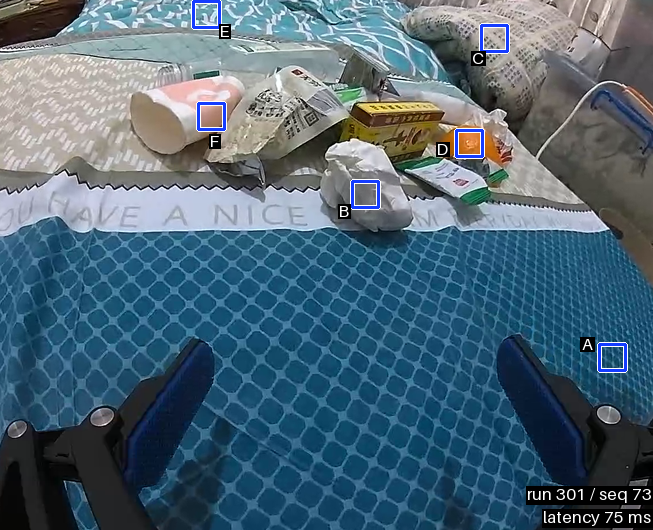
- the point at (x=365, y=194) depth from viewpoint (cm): 21.7
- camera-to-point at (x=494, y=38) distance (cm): 61.2
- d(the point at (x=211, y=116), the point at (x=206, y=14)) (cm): 70.5
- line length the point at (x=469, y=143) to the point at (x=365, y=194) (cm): 21.0
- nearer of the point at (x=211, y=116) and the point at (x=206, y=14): point at (x=211, y=116)
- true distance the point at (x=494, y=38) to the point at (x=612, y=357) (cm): 72.3
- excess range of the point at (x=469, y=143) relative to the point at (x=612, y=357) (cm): 12.8
